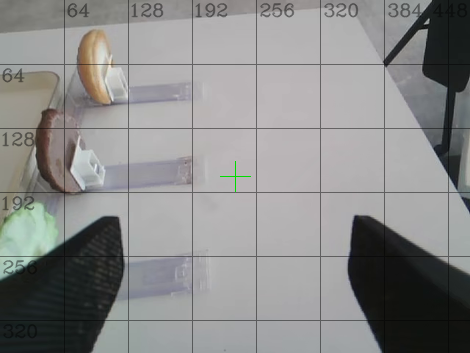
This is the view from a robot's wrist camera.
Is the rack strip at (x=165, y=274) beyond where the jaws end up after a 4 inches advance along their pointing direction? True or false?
true
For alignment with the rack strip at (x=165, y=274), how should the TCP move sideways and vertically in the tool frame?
2.6 inches to the left; 6.1 inches down
